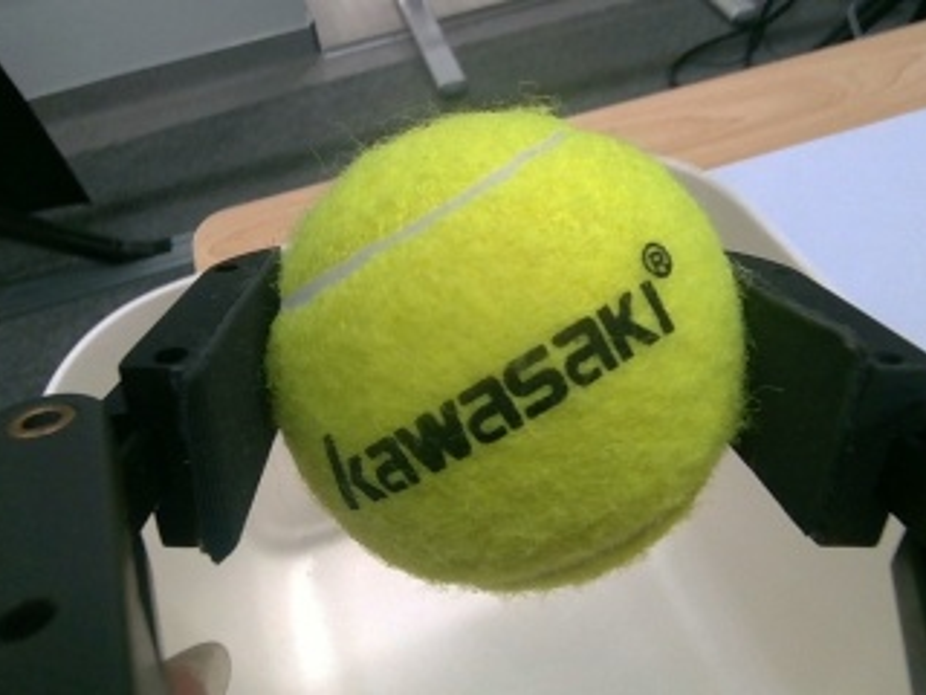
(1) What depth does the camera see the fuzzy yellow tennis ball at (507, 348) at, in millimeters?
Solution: 57
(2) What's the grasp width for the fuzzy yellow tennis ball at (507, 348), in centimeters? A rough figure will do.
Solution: 5
